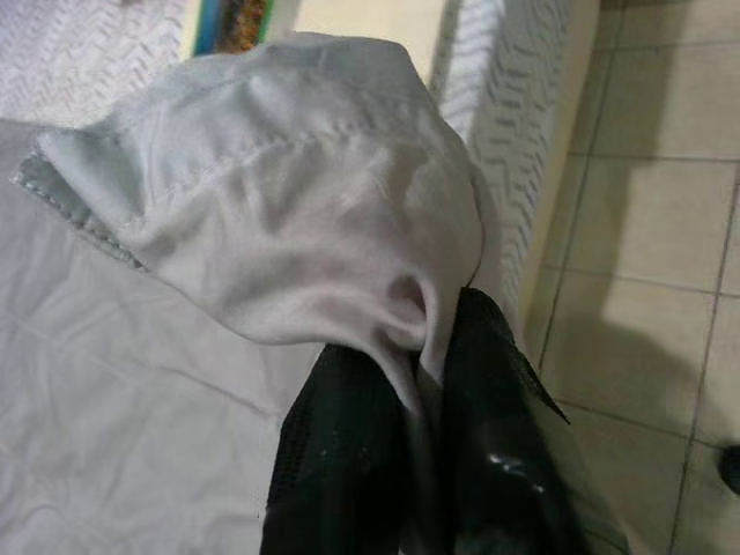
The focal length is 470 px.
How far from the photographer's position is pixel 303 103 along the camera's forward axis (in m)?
0.09

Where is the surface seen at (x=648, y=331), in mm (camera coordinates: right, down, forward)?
(410, 80, 700)

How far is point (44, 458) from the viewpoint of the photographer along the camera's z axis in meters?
0.41

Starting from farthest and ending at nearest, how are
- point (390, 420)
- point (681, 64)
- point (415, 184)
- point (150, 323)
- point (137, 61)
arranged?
point (681, 64) > point (137, 61) > point (150, 323) > point (415, 184) > point (390, 420)

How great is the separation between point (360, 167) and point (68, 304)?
0.48 m

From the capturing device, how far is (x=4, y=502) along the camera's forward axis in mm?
442

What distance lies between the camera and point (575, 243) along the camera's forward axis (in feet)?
2.58

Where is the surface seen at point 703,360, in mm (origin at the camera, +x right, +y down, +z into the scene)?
(464, 116, 658)

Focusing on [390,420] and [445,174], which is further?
[445,174]

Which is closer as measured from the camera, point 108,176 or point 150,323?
point 108,176

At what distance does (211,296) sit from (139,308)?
0.34 metres

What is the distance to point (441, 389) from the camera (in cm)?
6.6

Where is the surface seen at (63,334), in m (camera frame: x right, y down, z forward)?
(-0.299, 0.055, 0.446)

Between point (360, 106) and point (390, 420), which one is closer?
point (390, 420)

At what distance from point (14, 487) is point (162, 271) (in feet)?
1.64

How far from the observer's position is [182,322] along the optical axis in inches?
14.04

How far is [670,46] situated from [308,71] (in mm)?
959

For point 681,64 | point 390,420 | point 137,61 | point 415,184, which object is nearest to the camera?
point 390,420

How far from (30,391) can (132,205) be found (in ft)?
1.62

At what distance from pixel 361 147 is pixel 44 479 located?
47.5cm

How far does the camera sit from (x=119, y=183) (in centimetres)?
8.9

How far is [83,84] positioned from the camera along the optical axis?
0.61 meters

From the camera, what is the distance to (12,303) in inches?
20.78
